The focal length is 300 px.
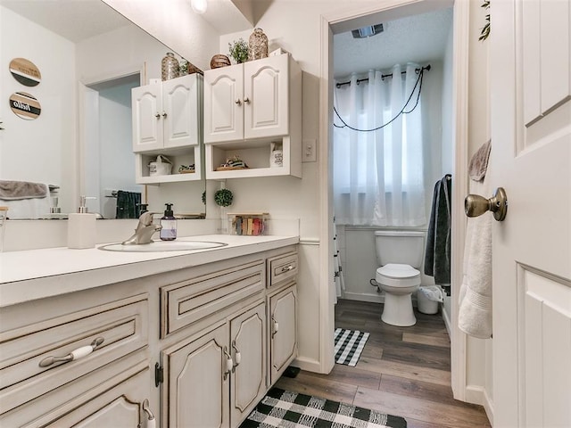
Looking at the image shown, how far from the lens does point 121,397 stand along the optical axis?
0.71m

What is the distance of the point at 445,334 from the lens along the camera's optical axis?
230 cm

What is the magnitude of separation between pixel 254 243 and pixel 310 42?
4.33ft

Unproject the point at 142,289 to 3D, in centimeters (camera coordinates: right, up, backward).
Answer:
(-37, -20, -77)

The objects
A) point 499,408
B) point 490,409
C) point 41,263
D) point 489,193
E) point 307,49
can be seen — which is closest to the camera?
point 499,408

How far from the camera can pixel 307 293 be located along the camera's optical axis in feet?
5.89

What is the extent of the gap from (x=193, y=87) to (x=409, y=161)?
82.7 inches

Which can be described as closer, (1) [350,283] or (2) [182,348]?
(2) [182,348]

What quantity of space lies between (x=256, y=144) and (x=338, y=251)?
5.83 feet

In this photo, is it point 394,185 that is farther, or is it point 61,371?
point 394,185

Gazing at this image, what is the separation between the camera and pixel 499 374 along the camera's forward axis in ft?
1.88

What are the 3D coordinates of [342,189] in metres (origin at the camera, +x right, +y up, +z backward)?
(0.61, 0.27, -3.20)

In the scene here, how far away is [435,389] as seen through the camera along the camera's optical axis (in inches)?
63.0

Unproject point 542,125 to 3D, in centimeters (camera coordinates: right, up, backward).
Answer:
(37, 13, -43)

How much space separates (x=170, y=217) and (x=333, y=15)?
147 cm

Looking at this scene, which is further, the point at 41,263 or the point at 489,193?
the point at 489,193

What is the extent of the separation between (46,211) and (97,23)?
801 millimetres

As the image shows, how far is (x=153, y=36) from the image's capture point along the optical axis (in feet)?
5.08

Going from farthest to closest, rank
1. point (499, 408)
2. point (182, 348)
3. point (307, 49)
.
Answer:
point (307, 49), point (182, 348), point (499, 408)

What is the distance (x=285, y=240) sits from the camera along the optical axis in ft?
5.21

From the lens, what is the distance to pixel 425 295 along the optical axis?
2762 mm

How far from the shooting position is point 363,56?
9.18ft

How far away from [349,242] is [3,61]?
2.91m
